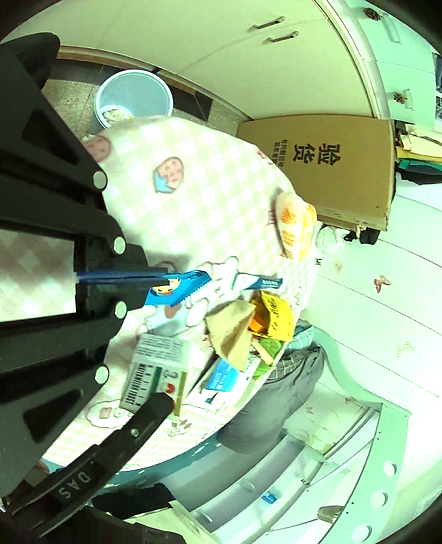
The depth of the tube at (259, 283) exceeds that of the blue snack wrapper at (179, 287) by 104 mm.
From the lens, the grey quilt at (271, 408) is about 996 mm away.
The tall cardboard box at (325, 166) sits 678 mm from the camera.
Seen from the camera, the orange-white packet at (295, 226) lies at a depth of 230 mm.
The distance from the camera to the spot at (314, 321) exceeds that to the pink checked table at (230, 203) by 1246 mm.
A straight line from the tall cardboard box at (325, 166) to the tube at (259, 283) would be 723 mm long.
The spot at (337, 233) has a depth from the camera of 1086 mm.
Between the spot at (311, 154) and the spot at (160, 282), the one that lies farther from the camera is the spot at (311, 154).
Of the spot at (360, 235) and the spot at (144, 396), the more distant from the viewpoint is the spot at (360, 235).
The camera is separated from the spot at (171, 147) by 137 mm.
